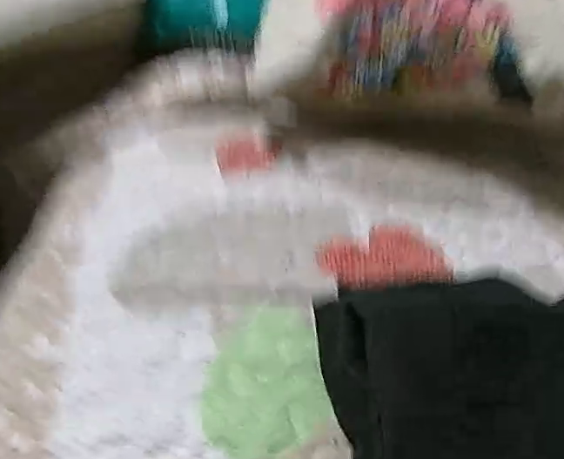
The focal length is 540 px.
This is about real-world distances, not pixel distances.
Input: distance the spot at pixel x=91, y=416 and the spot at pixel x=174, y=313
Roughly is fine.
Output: The distance from the spot at pixel x=91, y=416 to the spot at pixel x=174, y=313 is 7 cm.
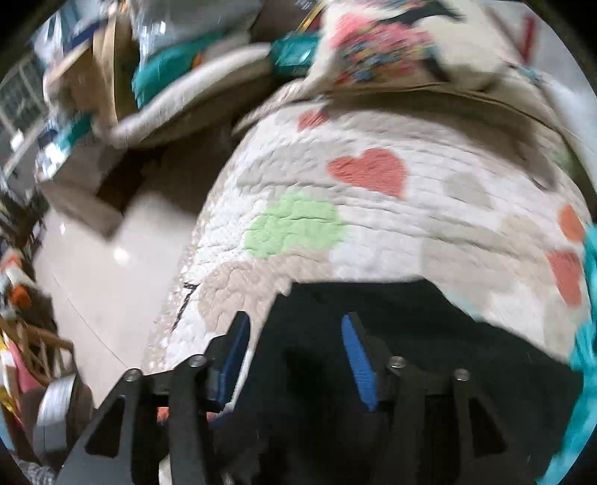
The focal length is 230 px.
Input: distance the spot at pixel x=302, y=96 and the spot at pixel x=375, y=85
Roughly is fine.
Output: The distance from the spot at pixel x=302, y=96 to the spot at pixel x=375, y=85 is 14 cm.
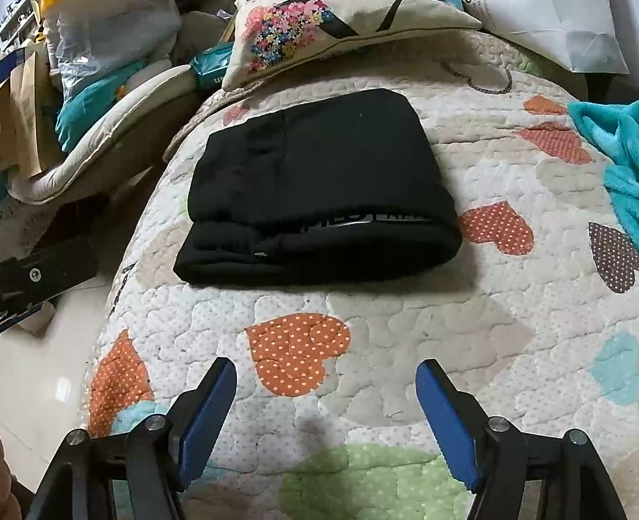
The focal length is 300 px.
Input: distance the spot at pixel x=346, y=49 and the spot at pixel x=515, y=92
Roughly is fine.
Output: The distance from the spot at pixel x=346, y=49 to the spot at pixel x=515, y=92 is 26 cm.
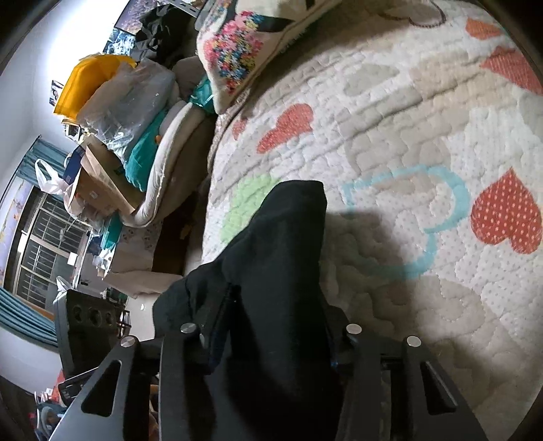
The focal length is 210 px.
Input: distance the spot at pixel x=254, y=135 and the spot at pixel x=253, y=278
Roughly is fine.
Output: The distance from the spot at pixel x=254, y=135 to the spot at pixel x=253, y=278 is 25 cm.
